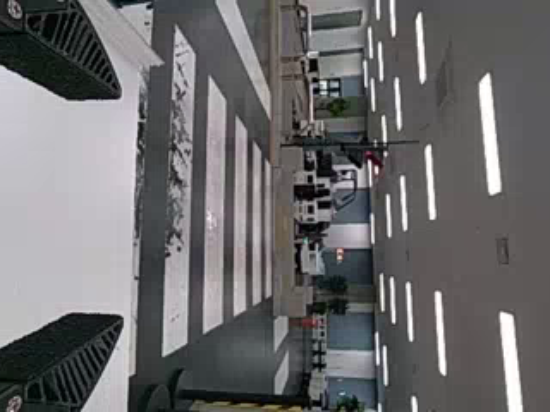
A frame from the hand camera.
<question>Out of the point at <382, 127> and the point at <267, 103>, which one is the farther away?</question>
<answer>the point at <382, 127></answer>
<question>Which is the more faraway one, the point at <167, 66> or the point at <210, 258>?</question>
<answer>the point at <210, 258></answer>
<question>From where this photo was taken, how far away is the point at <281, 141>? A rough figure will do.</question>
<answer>675 cm</answer>
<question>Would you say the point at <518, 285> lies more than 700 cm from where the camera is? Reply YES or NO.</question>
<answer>NO</answer>
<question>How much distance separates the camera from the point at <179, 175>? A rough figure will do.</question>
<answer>262 cm</answer>
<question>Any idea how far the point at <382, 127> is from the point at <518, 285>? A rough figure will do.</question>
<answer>784 cm</answer>
